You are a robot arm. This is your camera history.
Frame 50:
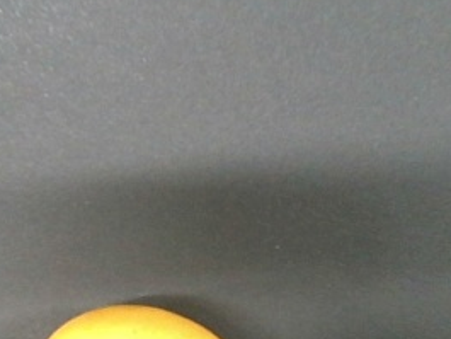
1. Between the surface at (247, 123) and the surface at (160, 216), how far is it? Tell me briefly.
Somewhere around 1.3 in.
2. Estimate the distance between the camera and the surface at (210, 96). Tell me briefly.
Somewhere near 6.5 in.
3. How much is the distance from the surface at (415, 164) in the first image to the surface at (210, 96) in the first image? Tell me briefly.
Best guess: 2.1 in.
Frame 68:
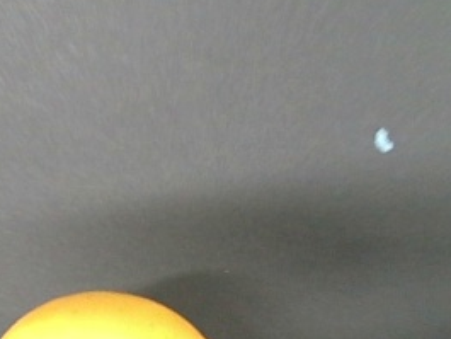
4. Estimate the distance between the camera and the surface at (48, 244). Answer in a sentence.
That's 7.8 in.
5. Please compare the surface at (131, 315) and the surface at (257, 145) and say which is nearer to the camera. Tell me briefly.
Closer: the surface at (131, 315)
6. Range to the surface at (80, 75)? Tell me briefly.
About 7.7 in from the camera.
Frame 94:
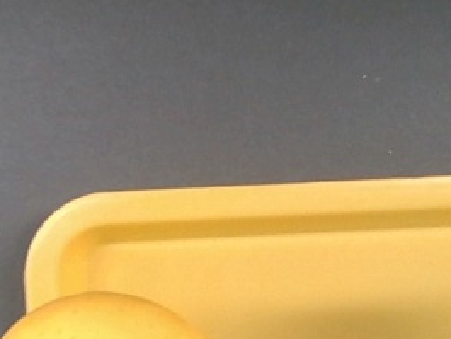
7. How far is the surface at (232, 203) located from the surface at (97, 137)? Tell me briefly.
Somewhere around 3.0 in.
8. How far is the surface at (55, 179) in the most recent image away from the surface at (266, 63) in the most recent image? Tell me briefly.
About 4.6 in.
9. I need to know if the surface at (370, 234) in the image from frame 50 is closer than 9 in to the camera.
Yes
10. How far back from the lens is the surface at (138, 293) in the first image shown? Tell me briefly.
About 6.6 in.
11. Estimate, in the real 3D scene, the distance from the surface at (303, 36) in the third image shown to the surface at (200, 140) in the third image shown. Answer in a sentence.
I get 2.8 in.
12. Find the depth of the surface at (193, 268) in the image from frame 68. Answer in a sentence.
I'd say 7.9 in.
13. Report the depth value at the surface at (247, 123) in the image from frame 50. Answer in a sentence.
The depth is 6.6 in.
